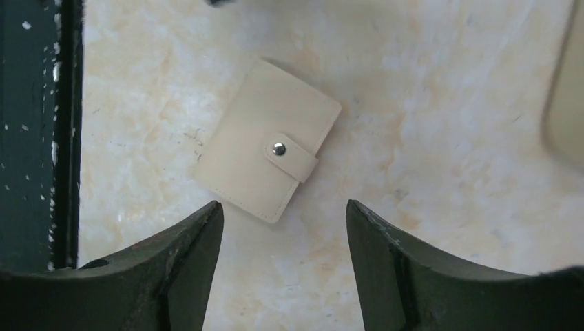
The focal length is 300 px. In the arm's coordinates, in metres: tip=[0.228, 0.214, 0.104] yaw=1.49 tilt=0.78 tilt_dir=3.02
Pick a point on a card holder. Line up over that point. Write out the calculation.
Card holder: at (258, 160)
Going straight down, the gripper lands at: (282, 186)
Gap right in the image: about -0.018 m
Gap up in the image: about 0.019 m
Image right, in the arm's axes = (cos(yaw), sin(yaw)) = (cos(1.49), sin(1.49)) = (0.081, 0.997)
Image up, in the arm's axes = (-sin(yaw), cos(yaw)) = (-0.997, 0.081)
Move = gap right * image right + gap up * image up = -0.018 * (0.081, 0.997) + 0.019 * (-0.997, 0.081) = (-0.020, -0.016) m
New position = tip + move = (0.228, 0.214) + (-0.020, -0.016) = (0.208, 0.198) m
Length of the move = sqrt((-0.020)^2 + (-0.016)^2) = 0.026 m
Already lined up (within 0.02 m)? 0.026 >= 0.02, so no
